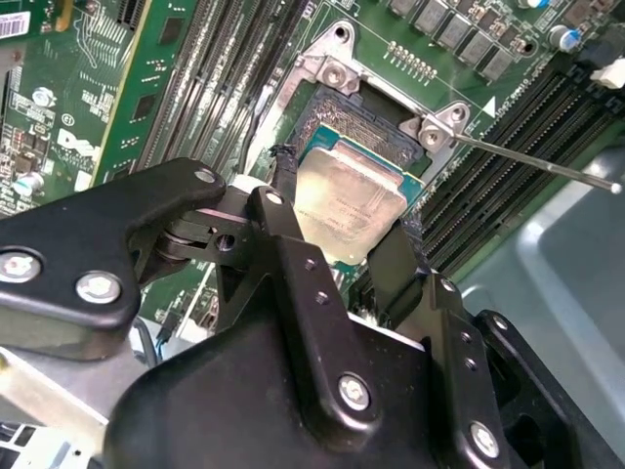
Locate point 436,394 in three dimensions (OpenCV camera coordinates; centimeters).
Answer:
(2.5, 3.2, 7.7)

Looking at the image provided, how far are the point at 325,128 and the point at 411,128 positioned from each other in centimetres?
4.3

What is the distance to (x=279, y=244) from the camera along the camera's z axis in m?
0.088

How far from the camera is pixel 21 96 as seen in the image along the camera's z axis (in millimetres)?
159

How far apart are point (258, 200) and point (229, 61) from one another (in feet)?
0.230

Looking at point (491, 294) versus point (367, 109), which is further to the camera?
point (491, 294)

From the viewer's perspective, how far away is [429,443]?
0.069 meters

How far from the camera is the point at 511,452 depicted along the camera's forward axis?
2.88 inches

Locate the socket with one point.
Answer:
[337,121]

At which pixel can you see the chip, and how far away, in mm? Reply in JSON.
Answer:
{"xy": [347, 195], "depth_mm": 142}

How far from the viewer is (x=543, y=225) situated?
0.585 ft

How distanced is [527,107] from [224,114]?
0.121 metres

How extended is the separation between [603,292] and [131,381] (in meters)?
0.157

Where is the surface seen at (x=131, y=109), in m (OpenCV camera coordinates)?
(-0.063, -0.043, 0.136)

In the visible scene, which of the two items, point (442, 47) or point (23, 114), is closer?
point (442, 47)

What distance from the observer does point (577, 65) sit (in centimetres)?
13.1

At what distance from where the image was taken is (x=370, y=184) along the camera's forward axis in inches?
5.48

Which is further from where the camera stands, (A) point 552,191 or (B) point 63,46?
(A) point 552,191

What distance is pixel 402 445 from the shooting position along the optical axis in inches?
2.58
